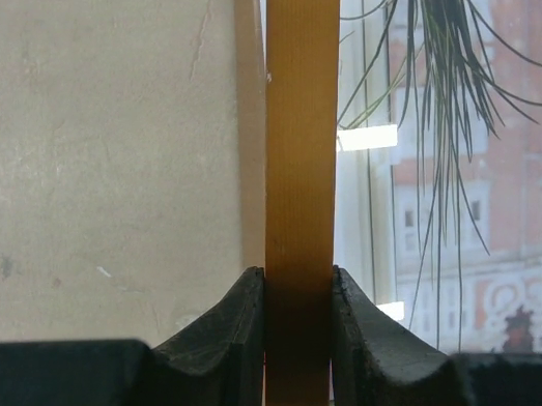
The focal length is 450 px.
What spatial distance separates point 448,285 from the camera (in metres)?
0.272

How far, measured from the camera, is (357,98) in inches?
9.92

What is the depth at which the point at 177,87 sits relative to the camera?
0.823 ft

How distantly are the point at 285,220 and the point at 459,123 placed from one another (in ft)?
0.580

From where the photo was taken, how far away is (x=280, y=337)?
0.130 meters

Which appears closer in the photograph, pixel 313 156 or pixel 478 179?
pixel 313 156

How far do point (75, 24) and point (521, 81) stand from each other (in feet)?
0.830

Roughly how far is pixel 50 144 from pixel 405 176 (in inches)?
7.87

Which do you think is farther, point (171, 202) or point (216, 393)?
point (171, 202)

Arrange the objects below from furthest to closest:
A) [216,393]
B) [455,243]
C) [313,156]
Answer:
[455,243]
[313,156]
[216,393]

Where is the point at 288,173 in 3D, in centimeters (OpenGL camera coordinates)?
(0.5, 0.8, -12.4)

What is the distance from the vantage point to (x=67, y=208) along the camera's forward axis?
259mm

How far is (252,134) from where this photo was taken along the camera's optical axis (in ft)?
0.837

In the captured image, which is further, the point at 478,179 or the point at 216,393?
the point at 478,179

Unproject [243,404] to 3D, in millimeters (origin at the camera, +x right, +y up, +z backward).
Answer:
(-5, -40, -89)

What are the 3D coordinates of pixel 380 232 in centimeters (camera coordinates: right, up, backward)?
(6.6, -1.8, -26.5)

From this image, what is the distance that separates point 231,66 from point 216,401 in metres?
0.212

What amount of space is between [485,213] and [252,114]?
0.502ft

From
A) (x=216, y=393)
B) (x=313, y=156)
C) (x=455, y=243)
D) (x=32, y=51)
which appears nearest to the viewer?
(x=216, y=393)

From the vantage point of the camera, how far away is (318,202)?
0.125 meters

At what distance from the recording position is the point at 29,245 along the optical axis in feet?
0.858

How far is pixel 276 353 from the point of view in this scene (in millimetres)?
130

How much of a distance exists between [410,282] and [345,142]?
0.312 ft
